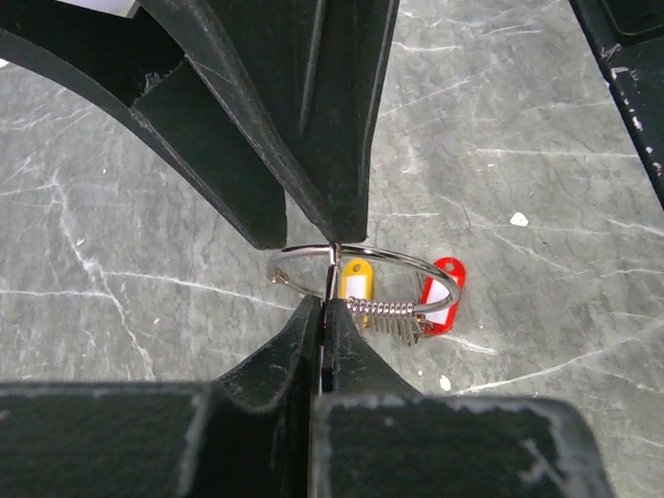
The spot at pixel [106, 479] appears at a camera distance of 3.1 cm.
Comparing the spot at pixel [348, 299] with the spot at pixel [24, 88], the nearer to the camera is the spot at pixel [348, 299].
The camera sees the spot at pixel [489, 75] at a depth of 31.3 cm.
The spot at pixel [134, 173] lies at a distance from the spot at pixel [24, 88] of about 30.0 cm.
